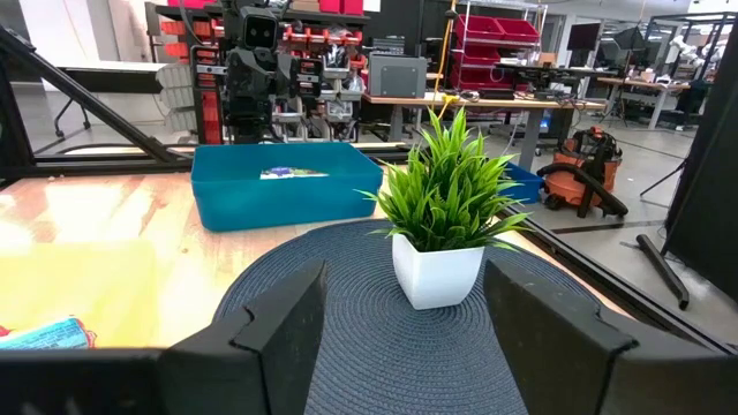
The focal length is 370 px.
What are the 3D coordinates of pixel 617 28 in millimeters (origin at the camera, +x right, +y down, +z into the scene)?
(2946, -2166, 4416)

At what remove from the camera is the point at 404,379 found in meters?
0.281

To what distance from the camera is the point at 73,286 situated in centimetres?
36.5

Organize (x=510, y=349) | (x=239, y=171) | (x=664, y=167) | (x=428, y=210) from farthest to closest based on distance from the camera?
(x=664, y=167) > (x=239, y=171) > (x=428, y=210) > (x=510, y=349)

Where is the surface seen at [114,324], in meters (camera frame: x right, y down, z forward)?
(-0.222, 0.100, 0.321)

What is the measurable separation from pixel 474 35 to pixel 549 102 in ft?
3.902

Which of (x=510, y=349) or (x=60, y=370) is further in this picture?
(x=510, y=349)

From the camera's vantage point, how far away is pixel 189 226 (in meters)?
0.491

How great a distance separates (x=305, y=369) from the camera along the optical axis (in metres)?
0.083

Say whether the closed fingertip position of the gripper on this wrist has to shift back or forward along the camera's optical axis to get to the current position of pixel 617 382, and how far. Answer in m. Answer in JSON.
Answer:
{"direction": "back", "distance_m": 0.052}

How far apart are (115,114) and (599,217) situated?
9.483ft

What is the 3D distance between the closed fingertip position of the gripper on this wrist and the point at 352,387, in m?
0.199

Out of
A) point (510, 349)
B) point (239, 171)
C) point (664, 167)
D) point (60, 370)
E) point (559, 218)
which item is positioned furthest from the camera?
point (664, 167)

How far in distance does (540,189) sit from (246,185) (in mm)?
2747

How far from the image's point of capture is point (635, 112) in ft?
16.553

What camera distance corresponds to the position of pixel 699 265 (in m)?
2.026

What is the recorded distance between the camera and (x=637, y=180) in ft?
11.308

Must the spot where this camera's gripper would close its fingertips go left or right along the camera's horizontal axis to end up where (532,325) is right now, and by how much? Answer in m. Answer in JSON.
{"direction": "right", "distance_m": 0.024}

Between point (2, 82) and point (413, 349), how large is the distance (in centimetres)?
69.6

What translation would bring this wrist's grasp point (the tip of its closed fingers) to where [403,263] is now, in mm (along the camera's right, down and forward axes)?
(20, 33, 249)

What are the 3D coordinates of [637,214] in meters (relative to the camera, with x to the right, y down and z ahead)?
(1.946, 0.039, 2.705)

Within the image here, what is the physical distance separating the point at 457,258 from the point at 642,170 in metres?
4.344

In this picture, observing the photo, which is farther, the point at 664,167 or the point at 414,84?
the point at 664,167

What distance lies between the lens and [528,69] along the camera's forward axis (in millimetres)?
3376

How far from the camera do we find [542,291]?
0.082 meters

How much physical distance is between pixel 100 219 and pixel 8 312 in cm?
19.0

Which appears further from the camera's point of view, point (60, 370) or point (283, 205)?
point (283, 205)
